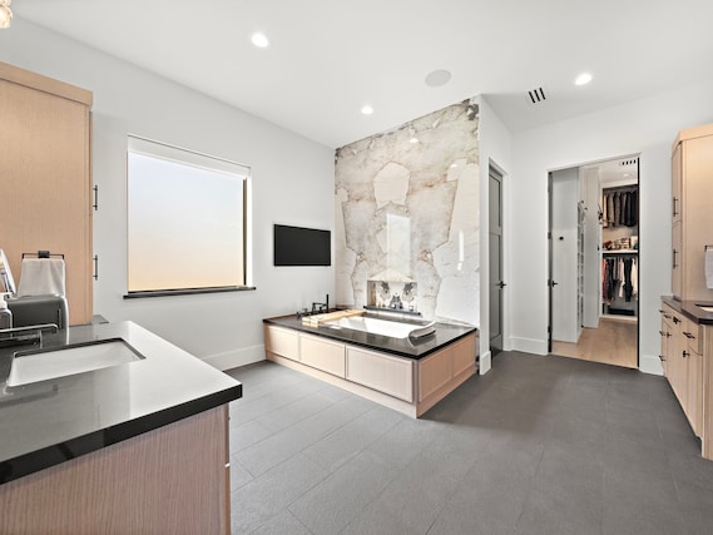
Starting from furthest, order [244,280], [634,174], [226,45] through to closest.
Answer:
[634,174], [244,280], [226,45]

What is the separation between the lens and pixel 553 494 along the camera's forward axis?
60.9 inches

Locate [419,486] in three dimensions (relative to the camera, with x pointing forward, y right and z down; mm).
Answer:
(1644, 353, 1206)

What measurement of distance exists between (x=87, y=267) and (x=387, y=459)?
96.4 inches

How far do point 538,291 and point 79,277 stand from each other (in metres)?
4.69

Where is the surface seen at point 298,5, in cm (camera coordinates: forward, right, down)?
(218, -40, -187)

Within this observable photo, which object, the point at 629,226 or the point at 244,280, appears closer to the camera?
the point at 244,280

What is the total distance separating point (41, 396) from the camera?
88 cm

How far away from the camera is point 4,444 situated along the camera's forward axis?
2.15 ft

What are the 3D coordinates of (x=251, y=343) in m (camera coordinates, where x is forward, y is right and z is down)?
(3.78, -1.26, 0.93)

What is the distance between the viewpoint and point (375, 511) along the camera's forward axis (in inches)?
58.9

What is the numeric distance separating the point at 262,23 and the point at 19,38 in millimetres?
1787

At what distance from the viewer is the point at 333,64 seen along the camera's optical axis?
2.82 m

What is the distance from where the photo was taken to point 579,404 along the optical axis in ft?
8.16

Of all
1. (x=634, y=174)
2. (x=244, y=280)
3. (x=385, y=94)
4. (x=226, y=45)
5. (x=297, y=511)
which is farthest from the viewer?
(x=634, y=174)

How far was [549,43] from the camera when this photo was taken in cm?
242

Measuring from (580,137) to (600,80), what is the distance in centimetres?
82

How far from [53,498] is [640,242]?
4715mm

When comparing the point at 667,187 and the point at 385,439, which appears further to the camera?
the point at 667,187

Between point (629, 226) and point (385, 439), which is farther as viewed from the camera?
point (629, 226)

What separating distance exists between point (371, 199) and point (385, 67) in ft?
5.64

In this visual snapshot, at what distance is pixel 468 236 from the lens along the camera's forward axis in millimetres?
3308

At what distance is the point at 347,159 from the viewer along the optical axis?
4.61 metres
